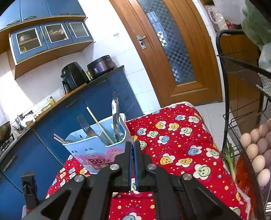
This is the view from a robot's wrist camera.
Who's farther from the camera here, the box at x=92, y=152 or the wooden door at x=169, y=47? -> the wooden door
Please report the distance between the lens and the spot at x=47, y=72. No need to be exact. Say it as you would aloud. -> one hundred one centimetres
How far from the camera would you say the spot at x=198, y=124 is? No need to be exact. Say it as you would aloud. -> thirty-two centimetres
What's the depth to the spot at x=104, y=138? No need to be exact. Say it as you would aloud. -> twenty-nine centimetres
